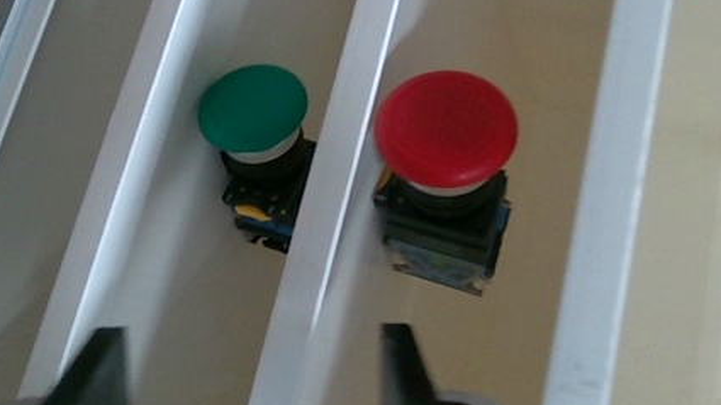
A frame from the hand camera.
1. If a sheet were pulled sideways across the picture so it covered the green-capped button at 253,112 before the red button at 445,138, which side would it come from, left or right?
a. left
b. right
a.
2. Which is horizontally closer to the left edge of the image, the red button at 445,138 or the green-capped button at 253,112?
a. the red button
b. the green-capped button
b.
